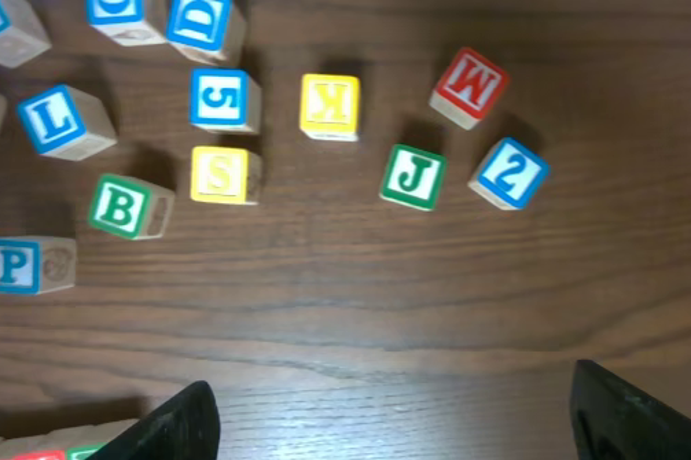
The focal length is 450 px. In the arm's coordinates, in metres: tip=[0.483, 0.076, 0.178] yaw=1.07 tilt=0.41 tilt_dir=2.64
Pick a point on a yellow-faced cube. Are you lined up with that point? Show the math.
Yellow-faced cube: pixel (330, 91)
Where the gripper would land: (381, 297)
Offset right in the picture: about -0.028 m
Offset up in the picture: about 0.115 m
Picture right, in the arm's axes = (cos(yaw), sin(yaw)) = (cos(1.07), sin(1.07)) = (0.480, 0.877)
Picture up, in the arm's axes = (-sin(yaw), cos(yaw)) = (-0.877, 0.480)
Move = offset right * picture right + offset up * picture up = -0.028 * (0.480, 0.877) + 0.115 * (-0.877, 0.480) = (-0.114, 0.031) m
New position = tip + move = (0.483, 0.076) + (-0.114, 0.031) = (0.369, 0.107) m
Distance to move = sqrt((-0.114)^2 + 0.031^2) = 0.118 m
Lined up (within 0.02 m)? 0.118 >= 0.02, so no
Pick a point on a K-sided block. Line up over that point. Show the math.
K-sided block: pixel (513, 170)
Where the gripper would land: (381, 297)
Offset right in the picture: about 0.072 m
Offset up in the picture: about 0.072 m
Picture right, in the arm's axes = (cos(yaw), sin(yaw)) = (cos(1.07), sin(1.07)) = (0.480, 0.877)
Picture up, in the arm's axes = (-sin(yaw), cos(yaw)) = (-0.877, 0.480)
Move = offset right * picture right + offset up * picture up = 0.072 * (0.480, 0.877) + 0.072 * (-0.877, 0.480) = (-0.029, 0.098) m
New position = tip + move = (0.483, 0.076) + (-0.029, 0.098) = (0.454, 0.174) m
Distance to move = sqrt((-0.029)^2 + 0.098^2) = 0.102 m
Lined up before moving (within 0.02 m)? 0.102 >= 0.02, so no
